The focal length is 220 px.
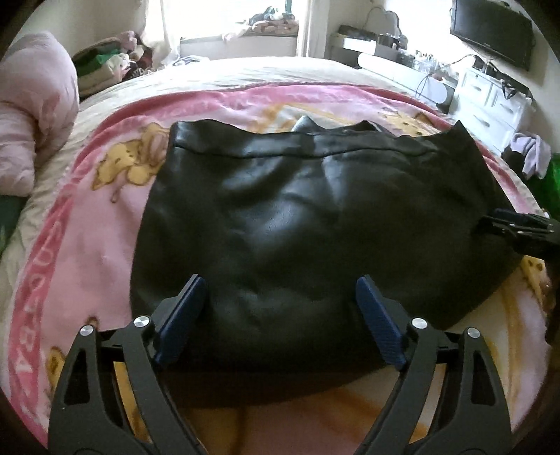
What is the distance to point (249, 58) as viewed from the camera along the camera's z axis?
1.069 m

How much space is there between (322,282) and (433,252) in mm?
89

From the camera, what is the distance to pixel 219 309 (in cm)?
10.1

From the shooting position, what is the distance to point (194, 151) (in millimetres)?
167

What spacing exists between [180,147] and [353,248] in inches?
6.31

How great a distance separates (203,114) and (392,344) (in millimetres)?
444

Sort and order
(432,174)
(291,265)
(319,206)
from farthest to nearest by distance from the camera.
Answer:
(432,174) → (319,206) → (291,265)

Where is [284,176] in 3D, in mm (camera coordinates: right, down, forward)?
(4, -37, 169)

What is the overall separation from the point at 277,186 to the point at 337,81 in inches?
28.47

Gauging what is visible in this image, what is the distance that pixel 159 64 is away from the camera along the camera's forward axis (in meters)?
1.471

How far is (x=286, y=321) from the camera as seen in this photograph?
3.91 inches

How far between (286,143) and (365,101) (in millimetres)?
422

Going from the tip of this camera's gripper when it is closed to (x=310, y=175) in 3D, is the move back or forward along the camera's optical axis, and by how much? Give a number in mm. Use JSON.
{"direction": "forward", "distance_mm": 42}

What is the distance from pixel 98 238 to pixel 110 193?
0.075m

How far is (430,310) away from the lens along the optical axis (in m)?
0.103

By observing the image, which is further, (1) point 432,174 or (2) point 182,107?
(2) point 182,107

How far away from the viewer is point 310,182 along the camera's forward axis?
16.6 centimetres

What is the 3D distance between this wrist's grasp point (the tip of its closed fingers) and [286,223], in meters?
0.036

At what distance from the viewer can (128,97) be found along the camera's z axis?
62.8cm

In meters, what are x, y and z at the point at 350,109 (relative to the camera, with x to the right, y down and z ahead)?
(0.154, -0.249, 0.407)

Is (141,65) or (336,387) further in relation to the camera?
(141,65)

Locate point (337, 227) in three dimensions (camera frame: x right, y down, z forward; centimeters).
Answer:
(3.8, 0.3, 13.8)

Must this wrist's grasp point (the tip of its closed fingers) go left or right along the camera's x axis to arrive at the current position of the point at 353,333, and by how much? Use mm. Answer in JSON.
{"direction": "right", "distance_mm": 38}

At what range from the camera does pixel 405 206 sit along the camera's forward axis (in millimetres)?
151

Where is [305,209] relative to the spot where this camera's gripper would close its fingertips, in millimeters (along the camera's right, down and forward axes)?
(18, -44, 16)

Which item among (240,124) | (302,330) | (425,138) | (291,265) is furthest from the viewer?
(240,124)

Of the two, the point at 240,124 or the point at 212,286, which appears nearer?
the point at 212,286
